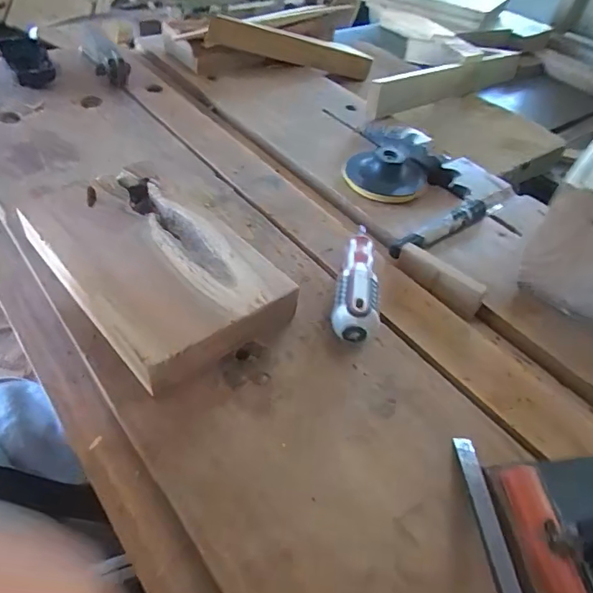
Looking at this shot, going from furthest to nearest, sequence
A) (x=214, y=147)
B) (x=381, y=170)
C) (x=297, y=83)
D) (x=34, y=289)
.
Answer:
(x=297, y=83) > (x=214, y=147) > (x=381, y=170) > (x=34, y=289)

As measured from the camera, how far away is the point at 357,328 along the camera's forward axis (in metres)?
0.34

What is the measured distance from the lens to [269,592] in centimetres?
24.1

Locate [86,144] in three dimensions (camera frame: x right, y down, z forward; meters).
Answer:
(-0.227, -0.164, 0.510)

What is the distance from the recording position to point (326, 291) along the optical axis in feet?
1.31

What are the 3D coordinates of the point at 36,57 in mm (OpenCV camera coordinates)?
(-356, -327, 646)

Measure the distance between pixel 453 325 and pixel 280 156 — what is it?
290 mm

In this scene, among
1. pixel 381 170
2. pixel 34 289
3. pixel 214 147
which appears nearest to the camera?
pixel 34 289

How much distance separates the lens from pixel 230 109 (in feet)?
2.10

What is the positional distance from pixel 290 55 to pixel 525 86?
0.52 m

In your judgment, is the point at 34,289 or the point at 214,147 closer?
the point at 34,289

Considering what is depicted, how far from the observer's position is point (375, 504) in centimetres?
28.0

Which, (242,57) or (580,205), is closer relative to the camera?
(580,205)

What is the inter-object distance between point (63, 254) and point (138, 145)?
0.719 feet

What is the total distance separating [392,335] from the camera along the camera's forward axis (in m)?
0.37

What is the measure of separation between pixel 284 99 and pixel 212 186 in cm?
22.9

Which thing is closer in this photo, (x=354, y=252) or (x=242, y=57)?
(x=354, y=252)

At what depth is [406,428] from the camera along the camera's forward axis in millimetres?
317

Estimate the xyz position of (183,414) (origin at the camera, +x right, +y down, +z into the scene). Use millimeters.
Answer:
(-73, 77, 306)

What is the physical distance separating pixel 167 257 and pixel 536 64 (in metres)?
1.02

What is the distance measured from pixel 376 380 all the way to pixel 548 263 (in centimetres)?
18.6

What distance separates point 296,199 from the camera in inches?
18.89

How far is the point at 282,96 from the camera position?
25.72 inches
